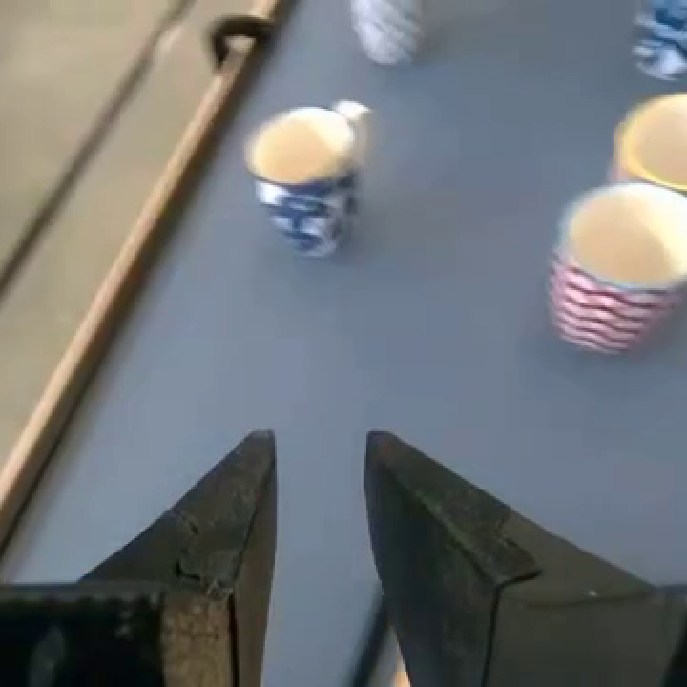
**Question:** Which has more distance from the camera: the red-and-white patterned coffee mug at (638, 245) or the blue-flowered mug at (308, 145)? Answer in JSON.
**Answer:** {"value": "blue-flowered mug"}

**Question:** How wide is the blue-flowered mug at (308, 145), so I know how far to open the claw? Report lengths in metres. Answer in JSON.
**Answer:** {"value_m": 0.088}

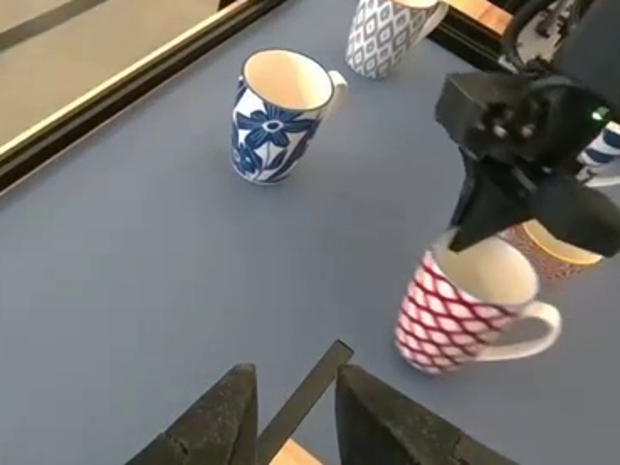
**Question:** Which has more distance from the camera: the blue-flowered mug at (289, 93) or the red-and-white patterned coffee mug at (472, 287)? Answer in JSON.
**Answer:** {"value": "blue-flowered mug"}

